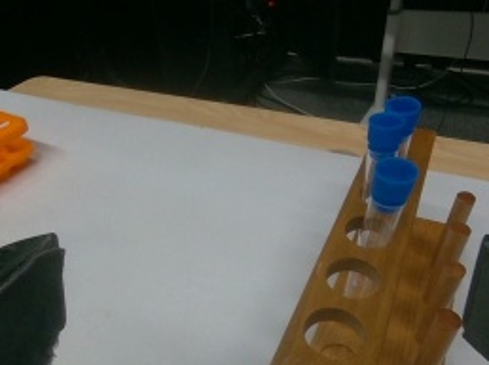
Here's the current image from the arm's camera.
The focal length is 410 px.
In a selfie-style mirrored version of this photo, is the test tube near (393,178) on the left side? Yes
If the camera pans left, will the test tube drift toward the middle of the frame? No
